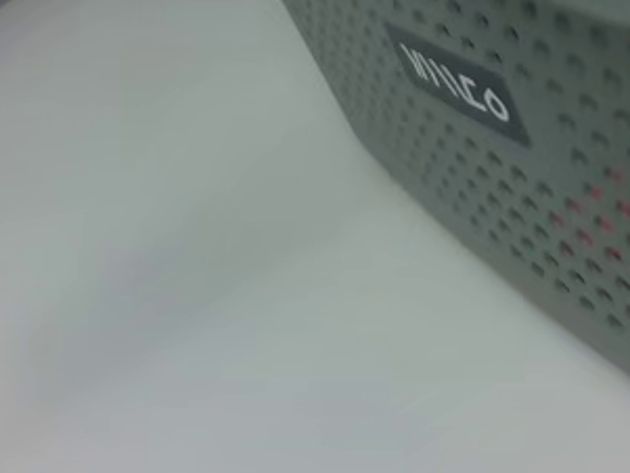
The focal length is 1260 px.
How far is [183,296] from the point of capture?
46.6 centimetres

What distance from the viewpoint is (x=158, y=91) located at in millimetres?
576

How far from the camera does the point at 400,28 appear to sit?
0.322 m

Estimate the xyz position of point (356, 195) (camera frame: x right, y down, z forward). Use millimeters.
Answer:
(15, -15, 464)

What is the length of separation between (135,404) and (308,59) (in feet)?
0.593

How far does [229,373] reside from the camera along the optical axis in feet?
1.399

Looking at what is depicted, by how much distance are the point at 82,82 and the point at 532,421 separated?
329 millimetres

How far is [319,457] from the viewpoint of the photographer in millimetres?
385

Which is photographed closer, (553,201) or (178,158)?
(553,201)

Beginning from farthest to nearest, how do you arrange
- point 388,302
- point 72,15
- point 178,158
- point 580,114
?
point 72,15 > point 178,158 > point 388,302 > point 580,114

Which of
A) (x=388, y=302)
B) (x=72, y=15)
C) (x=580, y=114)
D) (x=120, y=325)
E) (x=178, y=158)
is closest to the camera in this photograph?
(x=580, y=114)

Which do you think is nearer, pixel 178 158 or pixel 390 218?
pixel 390 218

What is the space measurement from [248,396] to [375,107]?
103 mm

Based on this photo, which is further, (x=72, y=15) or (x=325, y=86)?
(x=72, y=15)

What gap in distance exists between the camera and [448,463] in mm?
364

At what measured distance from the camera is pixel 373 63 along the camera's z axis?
0.364 meters

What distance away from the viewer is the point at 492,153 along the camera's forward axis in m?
0.323

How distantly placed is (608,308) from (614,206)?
0.050 meters

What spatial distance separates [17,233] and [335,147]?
15.0 centimetres

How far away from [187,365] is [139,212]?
0.098m

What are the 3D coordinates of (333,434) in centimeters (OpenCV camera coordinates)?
(0.6, 6.1, 38.9)

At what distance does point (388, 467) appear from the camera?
0.372 metres

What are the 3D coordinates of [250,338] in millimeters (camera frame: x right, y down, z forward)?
(-22, 35, 434)
